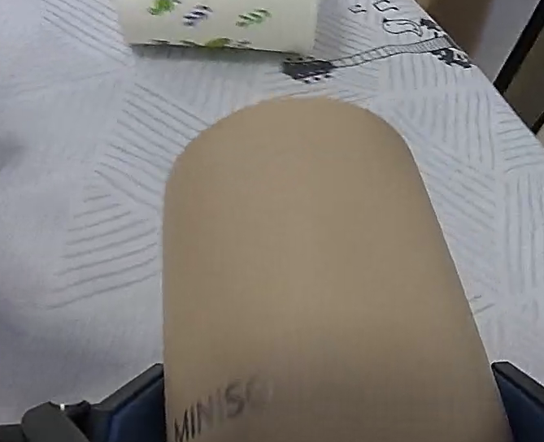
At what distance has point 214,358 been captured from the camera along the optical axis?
0.105 meters

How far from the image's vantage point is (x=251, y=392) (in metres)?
0.098

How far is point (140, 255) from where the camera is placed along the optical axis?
202 mm

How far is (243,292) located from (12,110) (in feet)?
0.545

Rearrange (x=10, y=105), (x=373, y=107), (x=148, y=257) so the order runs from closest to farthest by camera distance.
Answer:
1. (x=148, y=257)
2. (x=10, y=105)
3. (x=373, y=107)

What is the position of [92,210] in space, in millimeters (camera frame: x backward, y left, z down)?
(-209, 64, -4)

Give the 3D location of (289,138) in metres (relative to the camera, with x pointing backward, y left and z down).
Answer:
(-0.133, -0.004, -0.018)

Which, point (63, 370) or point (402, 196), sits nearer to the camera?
point (402, 196)

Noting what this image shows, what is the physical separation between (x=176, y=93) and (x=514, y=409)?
18.7cm

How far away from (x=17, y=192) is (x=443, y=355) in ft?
0.544

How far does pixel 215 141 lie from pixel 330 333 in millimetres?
57

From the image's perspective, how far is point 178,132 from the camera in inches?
9.30

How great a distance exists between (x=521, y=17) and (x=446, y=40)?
742 millimetres

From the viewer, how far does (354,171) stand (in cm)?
12.8

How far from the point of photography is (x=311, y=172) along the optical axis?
12.7 cm

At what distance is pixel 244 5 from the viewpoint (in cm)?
23.0

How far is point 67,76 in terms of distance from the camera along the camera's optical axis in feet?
0.799

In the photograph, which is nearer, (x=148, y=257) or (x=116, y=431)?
(x=116, y=431)

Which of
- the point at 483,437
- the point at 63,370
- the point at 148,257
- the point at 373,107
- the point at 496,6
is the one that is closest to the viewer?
the point at 483,437

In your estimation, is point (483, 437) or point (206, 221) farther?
point (206, 221)

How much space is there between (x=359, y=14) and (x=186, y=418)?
9.72 inches

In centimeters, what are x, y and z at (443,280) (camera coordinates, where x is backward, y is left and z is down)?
(-11.8, -3.4, 1.2)

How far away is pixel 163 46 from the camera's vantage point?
0.262 metres
